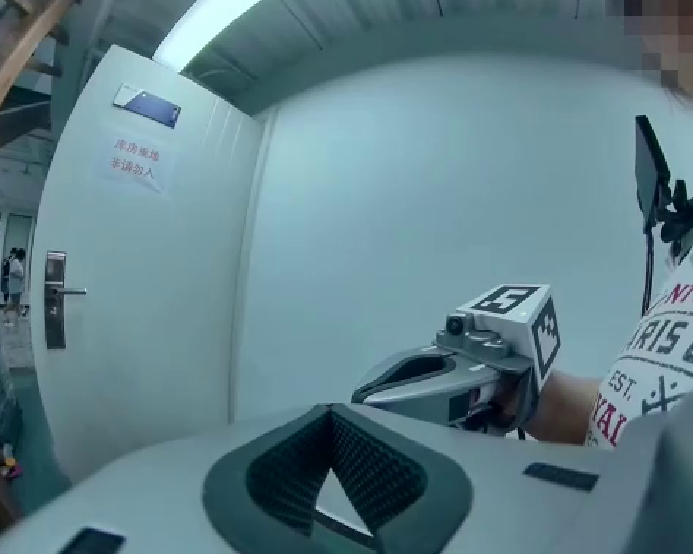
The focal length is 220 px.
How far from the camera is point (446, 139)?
74.4 centimetres

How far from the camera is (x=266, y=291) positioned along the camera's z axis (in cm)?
98.9

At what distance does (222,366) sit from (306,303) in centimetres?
60.4

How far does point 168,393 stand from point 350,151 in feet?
4.429

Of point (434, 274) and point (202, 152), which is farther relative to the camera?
point (202, 152)

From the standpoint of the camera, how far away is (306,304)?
2.953ft

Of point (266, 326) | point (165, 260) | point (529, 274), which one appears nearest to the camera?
point (529, 274)

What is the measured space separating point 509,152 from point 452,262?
0.463 metres

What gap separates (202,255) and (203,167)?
415 mm

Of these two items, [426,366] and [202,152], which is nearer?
[426,366]

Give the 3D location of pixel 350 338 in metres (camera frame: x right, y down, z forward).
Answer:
(0.015, 0.232, 0.813)

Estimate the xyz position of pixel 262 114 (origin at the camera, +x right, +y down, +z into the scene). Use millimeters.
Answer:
(-489, -1005, 1150)

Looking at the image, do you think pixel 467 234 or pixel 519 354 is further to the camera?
pixel 467 234

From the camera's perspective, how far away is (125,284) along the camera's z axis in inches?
24.19

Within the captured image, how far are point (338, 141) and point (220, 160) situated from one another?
57.5cm

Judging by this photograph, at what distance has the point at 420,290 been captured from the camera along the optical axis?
735 millimetres

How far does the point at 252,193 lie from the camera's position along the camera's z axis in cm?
109.0

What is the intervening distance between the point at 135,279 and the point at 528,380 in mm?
1092

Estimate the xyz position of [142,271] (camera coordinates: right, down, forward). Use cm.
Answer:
(-80.0, -4.3, 67.4)

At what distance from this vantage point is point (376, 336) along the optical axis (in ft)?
2.542

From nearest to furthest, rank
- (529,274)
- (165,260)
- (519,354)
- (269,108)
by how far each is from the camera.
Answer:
(519,354) → (529,274) → (165,260) → (269,108)

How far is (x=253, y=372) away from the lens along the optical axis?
98.3 cm

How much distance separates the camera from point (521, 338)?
145 millimetres
